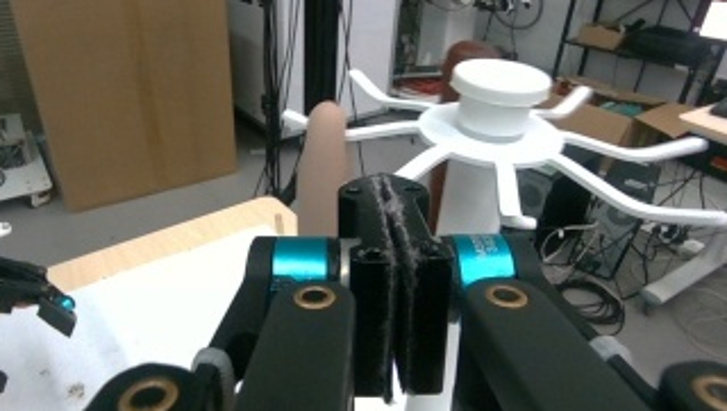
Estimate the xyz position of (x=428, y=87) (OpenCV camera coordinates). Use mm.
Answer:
(385, -715, 3011)

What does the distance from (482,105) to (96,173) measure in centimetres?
208.9

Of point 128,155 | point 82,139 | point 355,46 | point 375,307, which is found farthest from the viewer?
point 355,46

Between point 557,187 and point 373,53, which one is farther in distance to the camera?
point 373,53

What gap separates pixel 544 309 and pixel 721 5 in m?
1.874

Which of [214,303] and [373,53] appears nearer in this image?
[214,303]

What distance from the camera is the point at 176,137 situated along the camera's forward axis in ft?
6.698

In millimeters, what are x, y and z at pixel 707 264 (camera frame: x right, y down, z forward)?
(1188, 204, 1794)

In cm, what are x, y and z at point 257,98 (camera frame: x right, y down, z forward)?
(-53.3, -53.6, 244.2)

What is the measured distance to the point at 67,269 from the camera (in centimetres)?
70.3

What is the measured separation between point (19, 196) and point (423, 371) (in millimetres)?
2234

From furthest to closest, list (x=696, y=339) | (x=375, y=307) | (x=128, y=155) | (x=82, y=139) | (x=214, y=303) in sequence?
(x=128, y=155)
(x=82, y=139)
(x=696, y=339)
(x=214, y=303)
(x=375, y=307)

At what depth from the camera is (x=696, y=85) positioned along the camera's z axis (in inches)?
106.62

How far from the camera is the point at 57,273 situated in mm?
695

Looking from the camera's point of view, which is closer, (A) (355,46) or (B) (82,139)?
(B) (82,139)

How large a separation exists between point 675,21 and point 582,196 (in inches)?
66.89

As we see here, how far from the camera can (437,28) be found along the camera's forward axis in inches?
120.24

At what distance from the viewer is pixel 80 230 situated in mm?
1826

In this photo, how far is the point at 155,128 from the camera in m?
1.969

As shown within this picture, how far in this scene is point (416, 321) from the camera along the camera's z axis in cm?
8.2

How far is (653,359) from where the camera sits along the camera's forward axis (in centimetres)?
150.4

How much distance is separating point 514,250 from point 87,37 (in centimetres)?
196.5

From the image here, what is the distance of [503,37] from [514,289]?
3.699 meters
